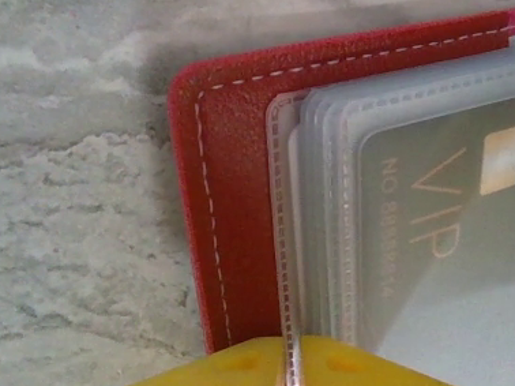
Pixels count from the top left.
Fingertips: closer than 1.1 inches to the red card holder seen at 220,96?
No
